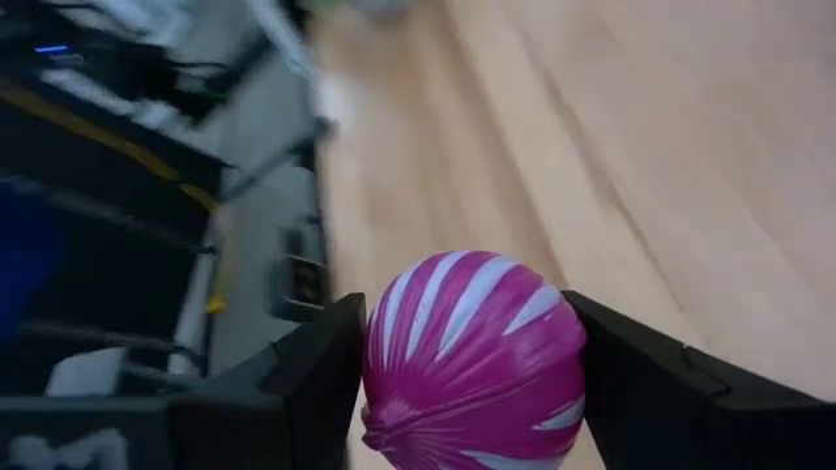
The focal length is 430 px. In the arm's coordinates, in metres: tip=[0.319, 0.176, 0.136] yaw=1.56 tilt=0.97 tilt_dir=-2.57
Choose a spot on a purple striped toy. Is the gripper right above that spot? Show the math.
Purple striped toy: pixel (477, 334)
Going straight down, the gripper lands at: (460, 310)
Gap right in the image ~ 0.018 m
Gap up in the image ~ -0.011 m
Image right, in the arm's axes = (cos(yaw), sin(yaw)) = (cos(1.56), sin(1.56)) = (0.011, 1.000)
Image up, in the arm's axes = (-sin(yaw), cos(yaw)) = (-1.000, 0.011)
Move = gap right * image right + gap up * image up = 0.018 * (0.011, 1.000) + (-0.011) * (-1.000, 0.011) = (0.011, 0.018) m
New position = tip + move = (0.319, 0.176) + (0.011, 0.018) = (0.330, 0.194) m
Distance to move = sqrt(0.011**2 + 0.018**2) = 0.021 m
Lined up (within 0.02 m)? 0.021 >= 0.02, so no
